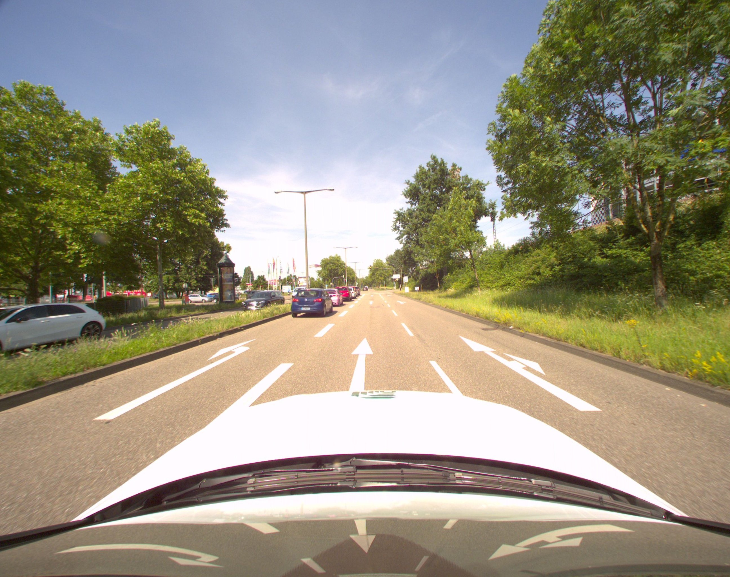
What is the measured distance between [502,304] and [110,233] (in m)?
22.4

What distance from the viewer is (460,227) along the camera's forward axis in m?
19.9

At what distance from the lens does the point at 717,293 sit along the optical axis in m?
8.23

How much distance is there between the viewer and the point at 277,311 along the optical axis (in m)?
14.2

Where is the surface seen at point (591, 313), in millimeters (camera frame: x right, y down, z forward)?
(7585, 887, 9340)

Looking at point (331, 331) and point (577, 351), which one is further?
point (331, 331)

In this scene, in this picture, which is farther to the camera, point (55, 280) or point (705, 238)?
point (55, 280)

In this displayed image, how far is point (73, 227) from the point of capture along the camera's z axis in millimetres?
14596

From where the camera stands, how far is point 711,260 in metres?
10.4

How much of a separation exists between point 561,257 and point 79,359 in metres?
22.4

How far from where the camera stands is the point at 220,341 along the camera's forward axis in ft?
25.8

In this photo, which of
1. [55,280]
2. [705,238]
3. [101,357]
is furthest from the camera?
[55,280]

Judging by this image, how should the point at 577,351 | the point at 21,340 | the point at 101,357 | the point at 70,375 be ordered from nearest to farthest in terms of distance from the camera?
the point at 70,375 → the point at 101,357 → the point at 577,351 → the point at 21,340

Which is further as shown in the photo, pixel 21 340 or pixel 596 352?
pixel 21 340

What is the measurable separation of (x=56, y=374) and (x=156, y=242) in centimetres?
2236

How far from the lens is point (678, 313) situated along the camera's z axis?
735 centimetres

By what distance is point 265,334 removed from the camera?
898cm

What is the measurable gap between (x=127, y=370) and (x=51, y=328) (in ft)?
21.4

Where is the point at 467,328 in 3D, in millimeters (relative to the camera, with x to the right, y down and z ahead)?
(3358, 1435, 9443)

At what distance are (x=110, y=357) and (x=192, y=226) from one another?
14966mm

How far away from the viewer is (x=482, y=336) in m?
7.94

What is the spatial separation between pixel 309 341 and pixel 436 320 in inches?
252

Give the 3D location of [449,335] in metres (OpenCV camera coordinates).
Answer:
(2.44, 1.46, 8.39)
